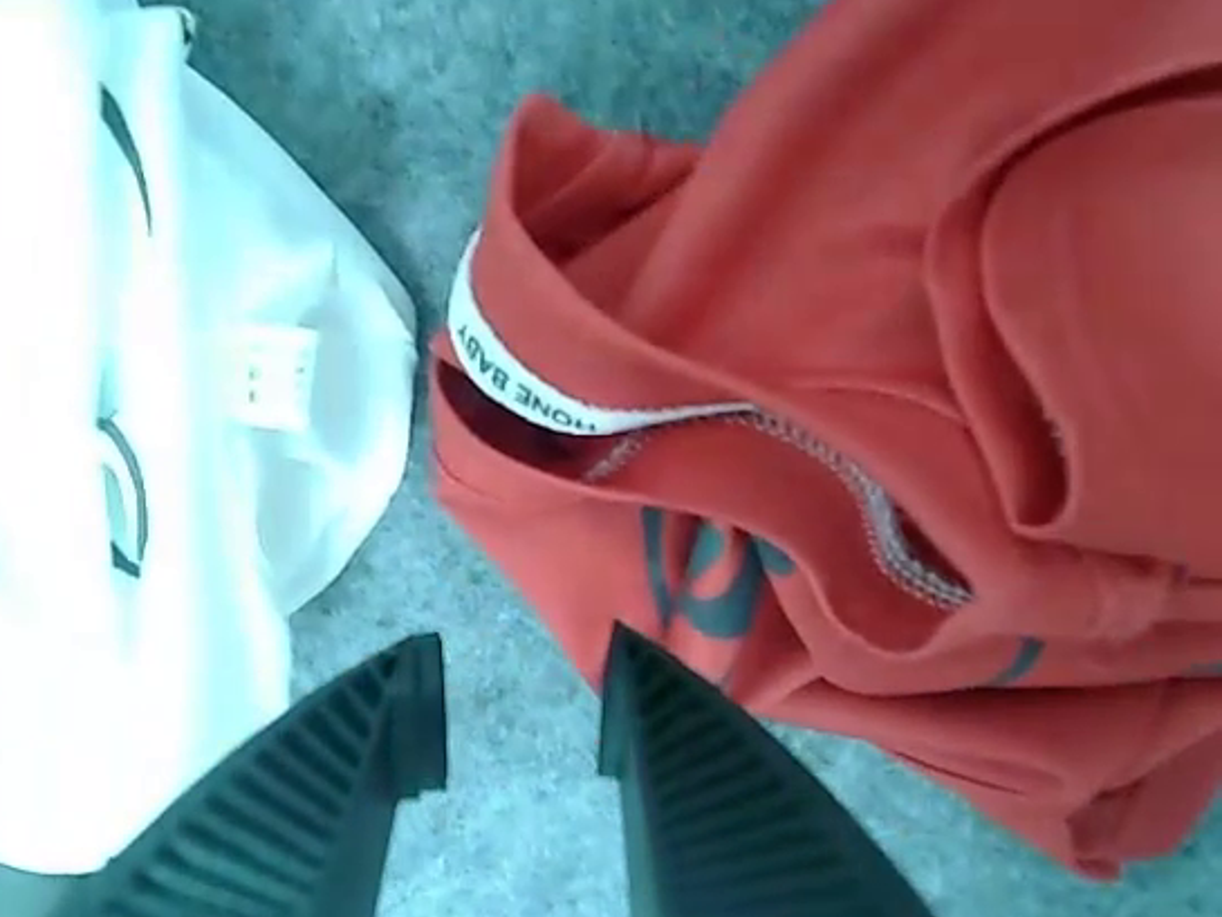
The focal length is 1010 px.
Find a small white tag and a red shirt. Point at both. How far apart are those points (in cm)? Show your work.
Small white tag: at (267, 355), depth ~ 14.0 cm
Red shirt: at (716, 433), depth ~ 16.5 cm
Difference across the image ~ 6.8 cm
Depth difference = 16.5 - 14.0 = 2.5 cm
Distance = sqrt(difference across the image**2 + depth difference**2) = sqrt(6.8**2 + 2.5**2) = 7.2 cm
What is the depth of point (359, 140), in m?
0.182
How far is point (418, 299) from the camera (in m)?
0.190
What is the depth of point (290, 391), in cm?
14.1
